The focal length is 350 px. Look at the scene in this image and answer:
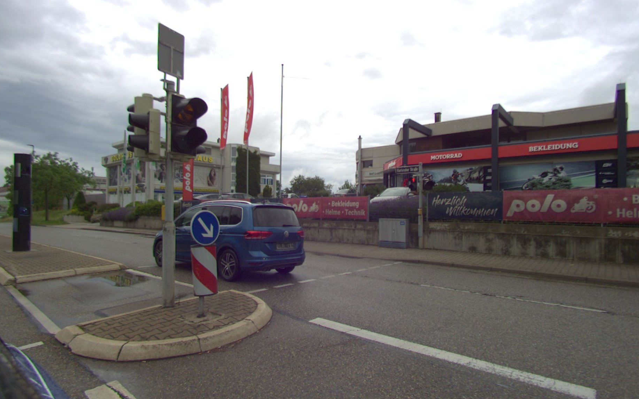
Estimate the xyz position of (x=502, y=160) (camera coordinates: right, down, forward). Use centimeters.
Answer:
(1361, -279, 2613)

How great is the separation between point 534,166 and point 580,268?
1891 centimetres

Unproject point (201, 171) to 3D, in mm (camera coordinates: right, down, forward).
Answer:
(-19551, -4463, 57330)

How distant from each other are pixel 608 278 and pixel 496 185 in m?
19.5

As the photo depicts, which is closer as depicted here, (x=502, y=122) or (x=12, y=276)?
(x=12, y=276)

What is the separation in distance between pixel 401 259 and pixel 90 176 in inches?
3051

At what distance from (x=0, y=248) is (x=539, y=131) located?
1521 inches

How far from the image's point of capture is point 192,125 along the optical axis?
456 cm

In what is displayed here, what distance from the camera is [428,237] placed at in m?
12.6

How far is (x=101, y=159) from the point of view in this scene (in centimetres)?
6023

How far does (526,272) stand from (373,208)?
21.8ft

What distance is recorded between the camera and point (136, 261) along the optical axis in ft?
32.5

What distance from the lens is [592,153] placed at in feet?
75.1

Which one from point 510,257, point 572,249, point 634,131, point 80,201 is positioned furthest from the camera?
point 80,201

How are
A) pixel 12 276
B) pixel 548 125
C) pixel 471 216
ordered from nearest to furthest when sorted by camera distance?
pixel 12 276, pixel 471 216, pixel 548 125

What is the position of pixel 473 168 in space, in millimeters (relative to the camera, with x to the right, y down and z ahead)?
(12201, -2381, 27721)

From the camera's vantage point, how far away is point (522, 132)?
33.5m

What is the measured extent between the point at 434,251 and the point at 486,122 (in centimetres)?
2444

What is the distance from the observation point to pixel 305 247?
6509 millimetres

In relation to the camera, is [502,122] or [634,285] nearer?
[634,285]

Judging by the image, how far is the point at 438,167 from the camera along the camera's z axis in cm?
2939

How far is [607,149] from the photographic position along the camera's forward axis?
22.4 meters
